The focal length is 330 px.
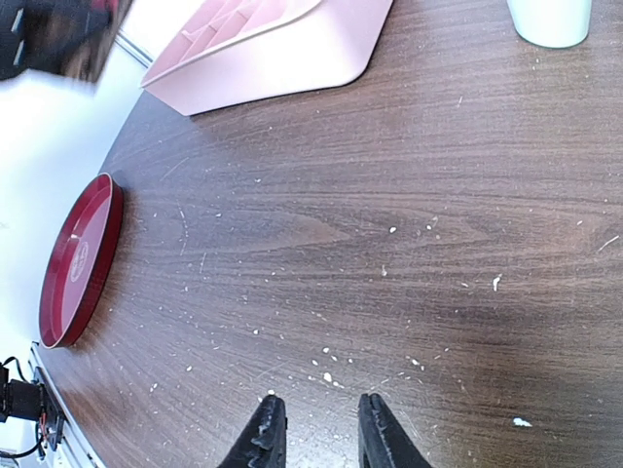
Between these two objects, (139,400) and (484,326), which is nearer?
(484,326)

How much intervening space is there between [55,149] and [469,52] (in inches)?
29.71

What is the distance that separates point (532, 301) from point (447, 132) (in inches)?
4.58

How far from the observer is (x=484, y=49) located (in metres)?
0.202

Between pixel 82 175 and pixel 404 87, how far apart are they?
686 mm

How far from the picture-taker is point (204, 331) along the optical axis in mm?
235

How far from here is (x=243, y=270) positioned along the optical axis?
0.781ft

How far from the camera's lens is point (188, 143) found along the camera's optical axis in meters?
0.378

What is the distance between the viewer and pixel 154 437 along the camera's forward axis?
0.219 metres

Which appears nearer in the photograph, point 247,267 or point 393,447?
point 393,447

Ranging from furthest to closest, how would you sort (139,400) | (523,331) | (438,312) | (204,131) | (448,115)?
(204,131) → (139,400) → (448,115) → (438,312) → (523,331)

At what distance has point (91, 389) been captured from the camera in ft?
0.982

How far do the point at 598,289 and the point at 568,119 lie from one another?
0.102m

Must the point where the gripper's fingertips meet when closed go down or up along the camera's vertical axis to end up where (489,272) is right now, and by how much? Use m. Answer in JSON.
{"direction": "up", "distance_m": 0.035}

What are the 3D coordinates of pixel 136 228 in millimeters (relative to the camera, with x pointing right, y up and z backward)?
(-221, 4, -367)

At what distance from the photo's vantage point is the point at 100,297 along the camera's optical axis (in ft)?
1.180

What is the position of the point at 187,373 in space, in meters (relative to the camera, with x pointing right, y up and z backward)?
(-0.099, -0.110, -0.227)

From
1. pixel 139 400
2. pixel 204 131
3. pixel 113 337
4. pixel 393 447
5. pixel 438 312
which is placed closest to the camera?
pixel 393 447

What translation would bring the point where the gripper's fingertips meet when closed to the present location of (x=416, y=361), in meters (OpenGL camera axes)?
(0.048, -0.009, -0.058)

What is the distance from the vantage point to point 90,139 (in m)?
0.602

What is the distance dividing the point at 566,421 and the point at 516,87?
0.196 meters

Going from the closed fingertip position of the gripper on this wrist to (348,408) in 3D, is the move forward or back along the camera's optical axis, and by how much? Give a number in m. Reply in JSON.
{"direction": "forward", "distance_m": 0.065}

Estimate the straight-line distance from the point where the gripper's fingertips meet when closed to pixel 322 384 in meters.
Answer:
0.084

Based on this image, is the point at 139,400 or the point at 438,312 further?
the point at 139,400

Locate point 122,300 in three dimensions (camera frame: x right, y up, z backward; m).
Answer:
(-0.218, -0.077, -0.323)

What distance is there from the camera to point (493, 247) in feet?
0.498

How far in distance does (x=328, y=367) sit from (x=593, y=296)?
0.143 metres
